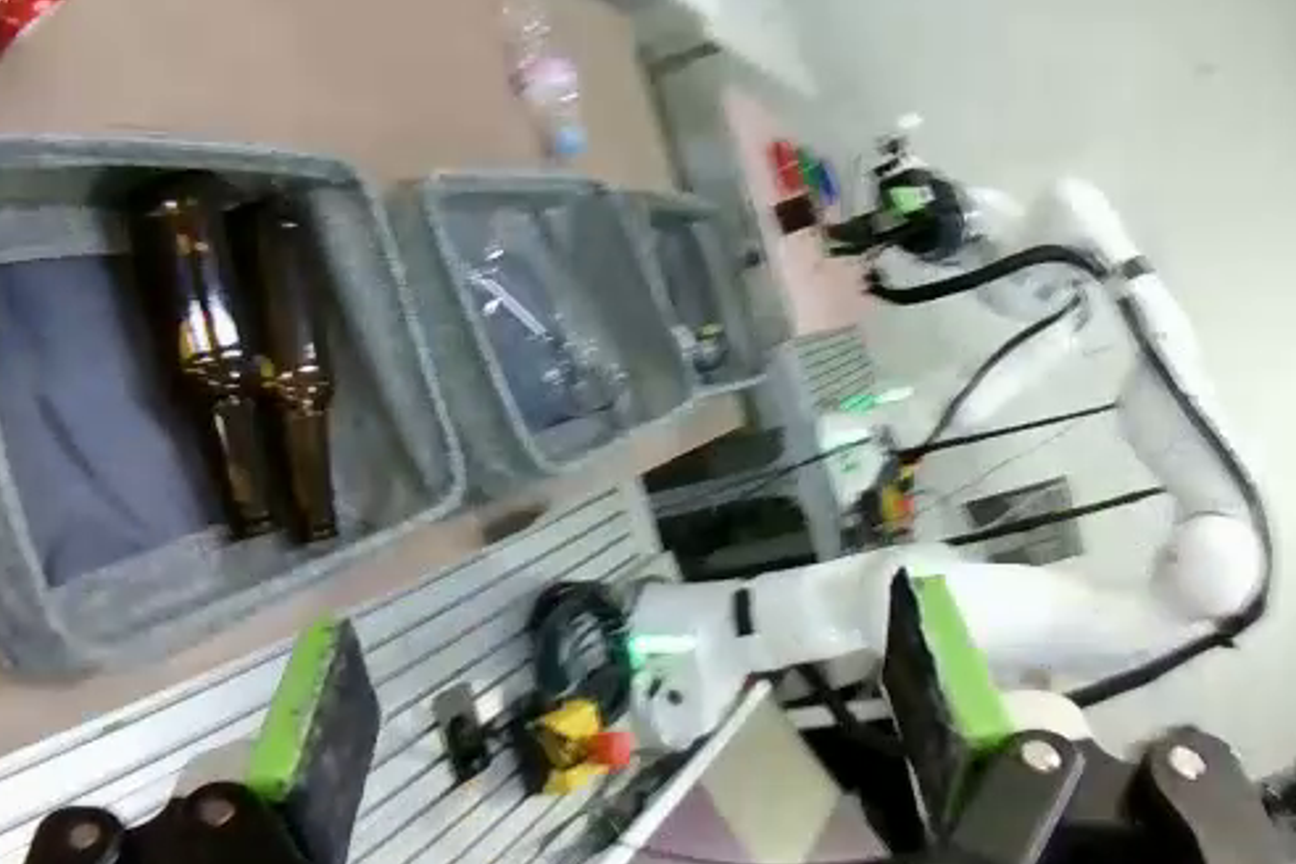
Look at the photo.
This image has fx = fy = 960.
1. i want the brown bottle at [280, 259] where the small plastic bottle at [543, 75] is. how far left/right, up/down and forward/back in camera terms? Answer in cm. Count right and up and forward as positive.
+12.8, +23.3, +41.6
2. Robot gripper fingers open to 8 cm: is the brown bottle at [280, 259] too wide to fit between them?
no
